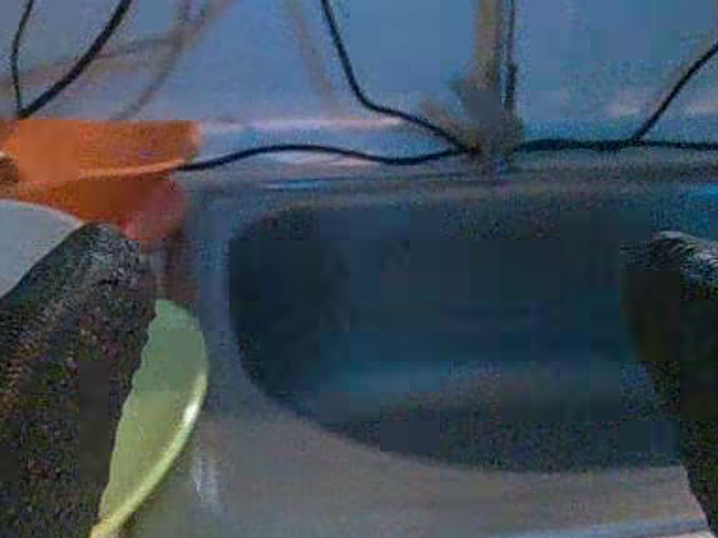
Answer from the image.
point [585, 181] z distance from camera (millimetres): 602
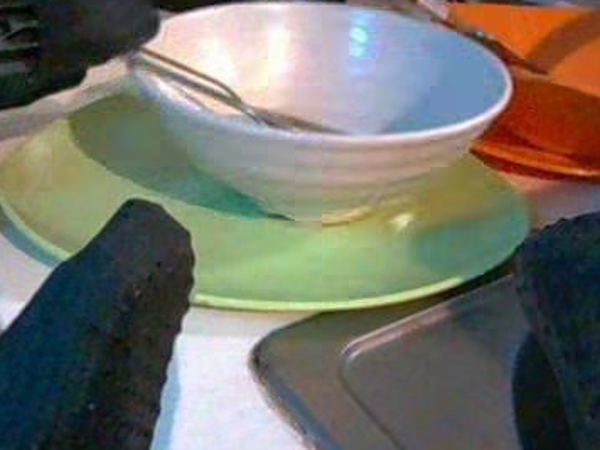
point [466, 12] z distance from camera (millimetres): 444
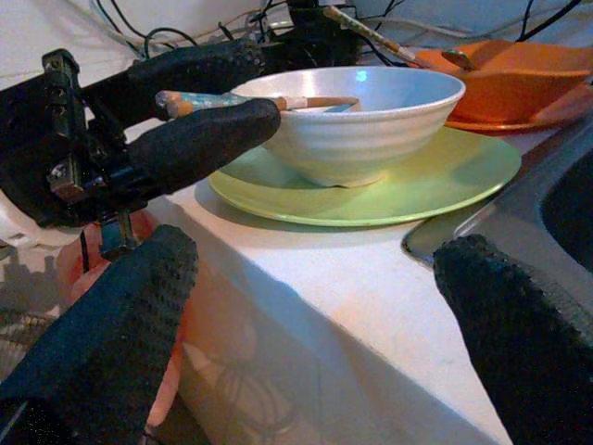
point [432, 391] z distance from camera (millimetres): 135
